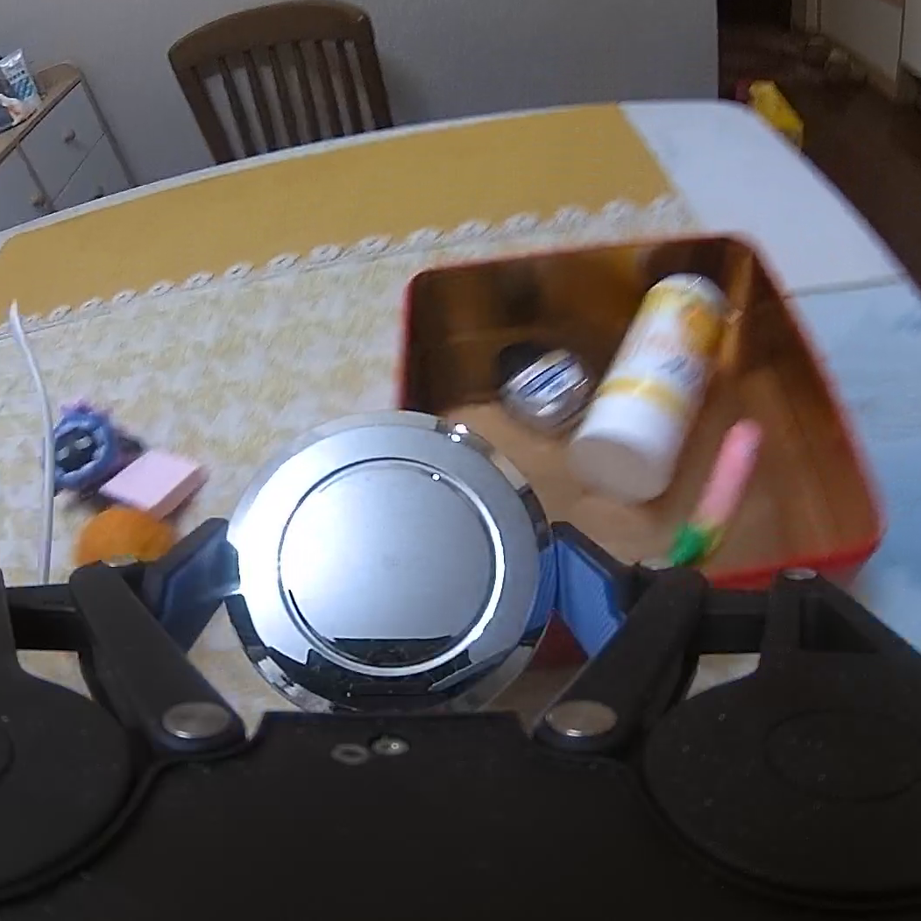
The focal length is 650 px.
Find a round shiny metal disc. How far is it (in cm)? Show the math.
Position in the image: (388, 542)
Edges: (238, 560), (539, 560)
Size in the image = 539 − 238 = 301 px
Actual size ≈ 5.7 cm
Depth = focal length × actual size / size in the image = 650 × 5.7 / 301 = 12.3 cm
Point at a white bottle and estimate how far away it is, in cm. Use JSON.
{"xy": [626, 444], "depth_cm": 24.3}
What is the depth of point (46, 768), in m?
0.045
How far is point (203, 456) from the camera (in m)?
0.355
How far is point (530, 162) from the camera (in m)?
0.484
